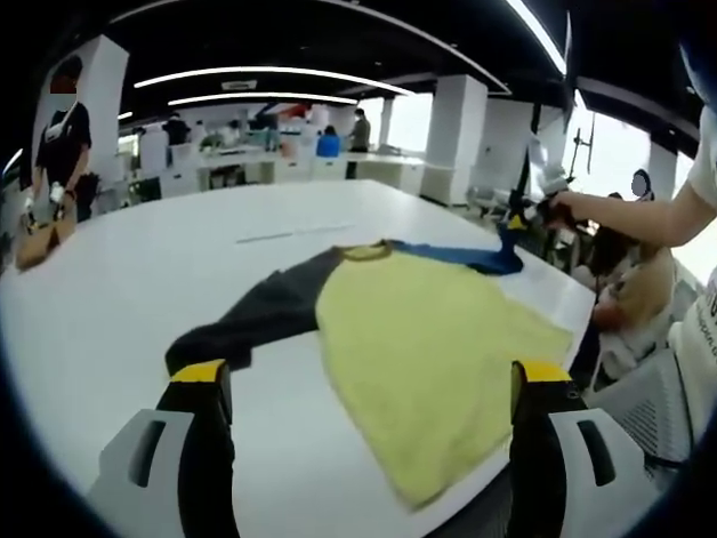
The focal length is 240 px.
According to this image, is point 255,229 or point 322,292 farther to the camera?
point 255,229

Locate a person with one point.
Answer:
(63, 142)

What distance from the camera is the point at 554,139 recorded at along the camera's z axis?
293.5 centimetres

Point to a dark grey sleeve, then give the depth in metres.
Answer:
(263, 313), 0.294 metres

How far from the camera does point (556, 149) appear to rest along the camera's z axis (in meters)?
2.954

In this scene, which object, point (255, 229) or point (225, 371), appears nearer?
point (225, 371)

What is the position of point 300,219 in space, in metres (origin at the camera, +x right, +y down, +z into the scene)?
(-0.156, -0.131, 0.630)

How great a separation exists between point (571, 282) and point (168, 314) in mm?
880

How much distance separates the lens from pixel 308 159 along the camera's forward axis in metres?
2.261

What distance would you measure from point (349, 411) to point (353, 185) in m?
1.027

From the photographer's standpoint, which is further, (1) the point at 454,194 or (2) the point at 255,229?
(1) the point at 454,194

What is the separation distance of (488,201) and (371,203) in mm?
2735

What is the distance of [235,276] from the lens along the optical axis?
37.6 cm

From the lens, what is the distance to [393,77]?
431.4 centimetres

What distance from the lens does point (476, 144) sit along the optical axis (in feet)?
12.738

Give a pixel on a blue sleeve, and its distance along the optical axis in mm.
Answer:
(462,255), 527 mm

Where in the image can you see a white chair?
[645, 416]

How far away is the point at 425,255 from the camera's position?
0.503m

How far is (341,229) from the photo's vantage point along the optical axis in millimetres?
603

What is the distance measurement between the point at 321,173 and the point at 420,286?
229.3cm

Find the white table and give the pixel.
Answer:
[131, 290]

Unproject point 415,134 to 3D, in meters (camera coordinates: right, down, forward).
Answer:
(1.297, -3.147, 4.936)
